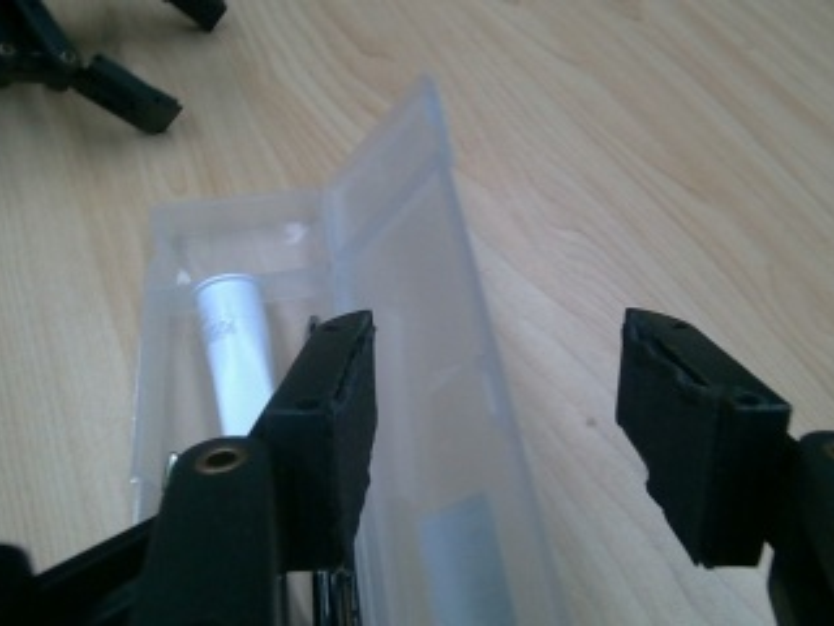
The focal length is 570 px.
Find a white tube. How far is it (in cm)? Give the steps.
Location: (230, 301)
Opposite edges: (210, 359), (269, 347)
Size in pixels = sqrt((269 - 210)^2 + (359 - 347)^2) = 60 px
Physical size: about 2.0 cm
Distance = focal length * physical size / size in pixels = 570 * 2.0 / 60 = 19.0 cm
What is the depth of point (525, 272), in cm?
25.4
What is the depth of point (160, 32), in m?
0.319
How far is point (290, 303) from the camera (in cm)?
23.9
